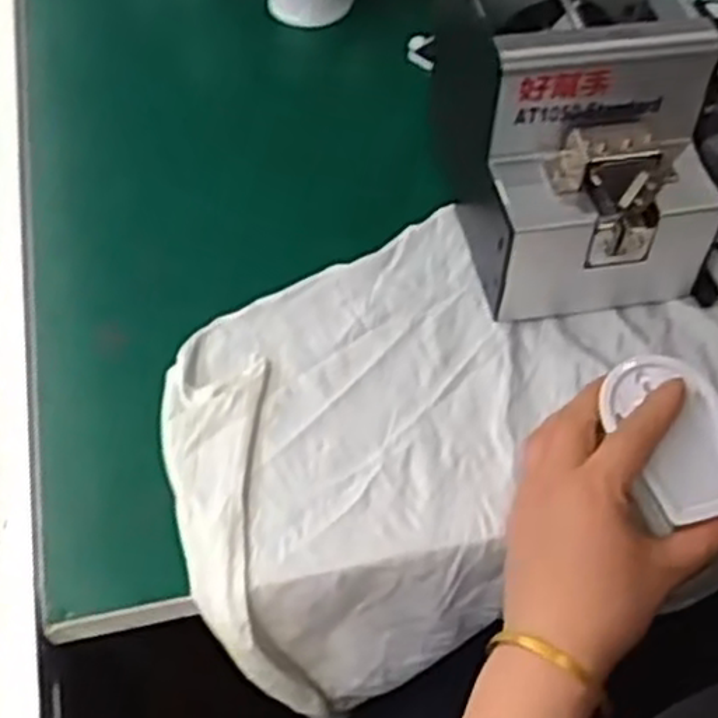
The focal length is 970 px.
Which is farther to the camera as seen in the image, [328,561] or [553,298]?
[553,298]

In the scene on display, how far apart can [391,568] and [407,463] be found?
0.190 ft

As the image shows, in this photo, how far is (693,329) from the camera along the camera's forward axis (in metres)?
0.556

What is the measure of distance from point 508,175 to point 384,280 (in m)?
0.101

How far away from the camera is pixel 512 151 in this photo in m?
0.533

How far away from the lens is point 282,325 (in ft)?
1.856

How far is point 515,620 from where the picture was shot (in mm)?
427

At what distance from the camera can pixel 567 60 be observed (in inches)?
19.77

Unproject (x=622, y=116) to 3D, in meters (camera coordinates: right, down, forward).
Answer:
(0.145, -0.134, 0.531)

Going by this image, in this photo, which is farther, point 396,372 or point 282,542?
point 396,372

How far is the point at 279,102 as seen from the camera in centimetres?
78.2

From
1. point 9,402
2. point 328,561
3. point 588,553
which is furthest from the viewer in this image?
point 9,402

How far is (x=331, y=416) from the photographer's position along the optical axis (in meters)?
0.529

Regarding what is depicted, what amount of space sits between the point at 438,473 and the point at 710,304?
0.683 ft

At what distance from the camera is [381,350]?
556 mm

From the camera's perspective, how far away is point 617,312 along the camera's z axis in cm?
57.4

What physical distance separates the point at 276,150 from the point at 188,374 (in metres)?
0.329

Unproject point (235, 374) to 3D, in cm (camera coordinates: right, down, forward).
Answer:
(-6.8, 0.9, 53.9)

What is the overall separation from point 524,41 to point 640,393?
19.1 cm

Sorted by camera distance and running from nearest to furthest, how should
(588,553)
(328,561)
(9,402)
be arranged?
(588,553), (328,561), (9,402)

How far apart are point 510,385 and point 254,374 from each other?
143mm

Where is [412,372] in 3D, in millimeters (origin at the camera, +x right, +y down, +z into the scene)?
(31, 8, 555)

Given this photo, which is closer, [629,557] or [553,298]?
[629,557]
